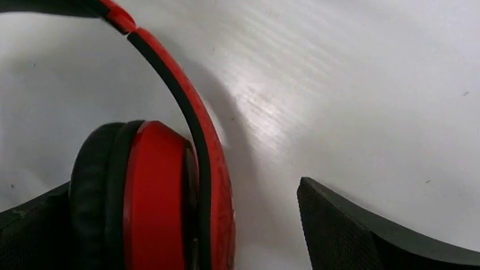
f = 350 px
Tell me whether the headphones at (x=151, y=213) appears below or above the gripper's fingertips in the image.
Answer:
below
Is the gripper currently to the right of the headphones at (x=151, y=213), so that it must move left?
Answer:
yes
